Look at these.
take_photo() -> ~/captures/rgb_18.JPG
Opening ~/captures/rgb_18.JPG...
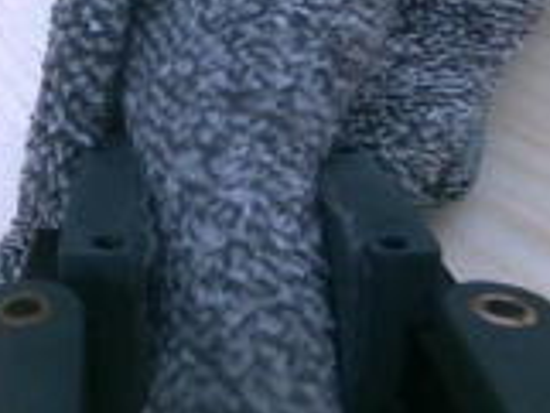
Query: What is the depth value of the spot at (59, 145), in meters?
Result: About 0.094 meters from the camera.
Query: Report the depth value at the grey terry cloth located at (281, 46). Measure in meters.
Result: About 0.089 meters from the camera.
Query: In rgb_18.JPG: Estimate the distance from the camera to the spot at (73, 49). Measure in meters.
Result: That's 0.090 meters.
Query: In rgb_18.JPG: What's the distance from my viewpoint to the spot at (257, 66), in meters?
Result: Looks like 0.088 meters.
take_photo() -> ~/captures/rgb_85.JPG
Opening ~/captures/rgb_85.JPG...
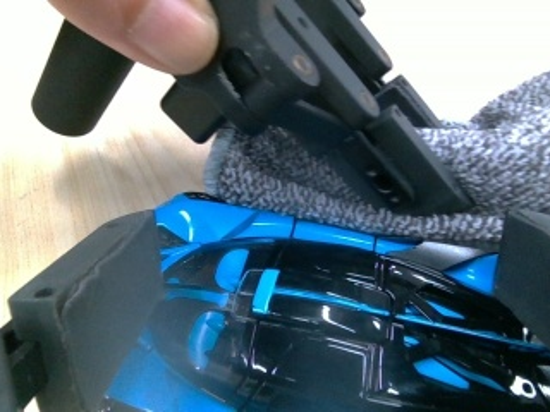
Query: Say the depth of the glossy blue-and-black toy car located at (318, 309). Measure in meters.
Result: The depth is 0.085 meters.
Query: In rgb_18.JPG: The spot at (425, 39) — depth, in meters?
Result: About 0.116 meters.
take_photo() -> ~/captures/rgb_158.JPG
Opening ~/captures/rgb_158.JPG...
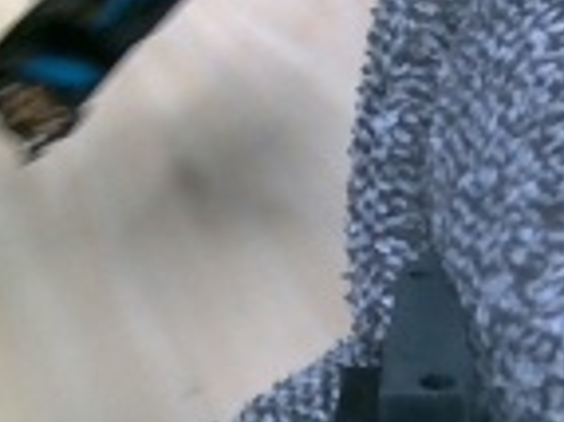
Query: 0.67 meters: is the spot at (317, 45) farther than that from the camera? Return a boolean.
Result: false
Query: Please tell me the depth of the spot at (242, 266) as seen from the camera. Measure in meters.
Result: I'd say 0.267 meters.
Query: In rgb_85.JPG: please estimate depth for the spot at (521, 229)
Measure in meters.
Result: Roughly 0.073 meters.
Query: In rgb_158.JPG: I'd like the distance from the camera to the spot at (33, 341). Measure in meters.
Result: 0.277 meters or so.
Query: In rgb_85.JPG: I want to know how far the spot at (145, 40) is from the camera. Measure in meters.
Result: Its depth is about 0.070 meters.
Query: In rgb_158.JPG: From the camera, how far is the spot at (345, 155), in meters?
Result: 0.283 meters from the camera.
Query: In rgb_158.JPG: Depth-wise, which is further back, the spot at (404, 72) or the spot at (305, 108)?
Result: The spot at (305, 108) is the farther one.
